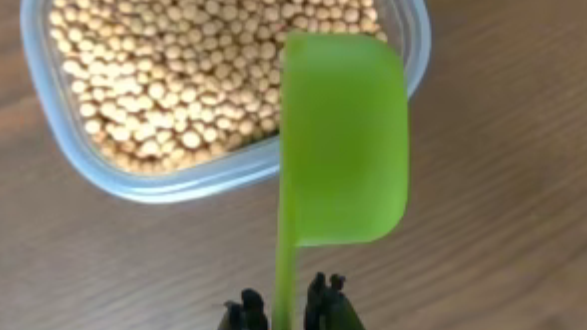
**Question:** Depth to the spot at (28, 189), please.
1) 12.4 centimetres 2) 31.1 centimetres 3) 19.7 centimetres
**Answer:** 2

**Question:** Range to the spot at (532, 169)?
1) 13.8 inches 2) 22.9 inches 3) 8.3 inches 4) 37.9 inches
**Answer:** 1

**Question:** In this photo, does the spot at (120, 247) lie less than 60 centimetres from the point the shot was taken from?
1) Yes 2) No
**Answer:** 1

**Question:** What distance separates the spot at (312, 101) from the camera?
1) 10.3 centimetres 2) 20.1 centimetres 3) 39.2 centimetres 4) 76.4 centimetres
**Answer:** 1

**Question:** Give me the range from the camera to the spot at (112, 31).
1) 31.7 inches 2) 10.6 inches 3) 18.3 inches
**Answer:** 2

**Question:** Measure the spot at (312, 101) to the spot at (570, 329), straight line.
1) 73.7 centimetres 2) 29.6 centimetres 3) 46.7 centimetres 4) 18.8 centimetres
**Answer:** 2

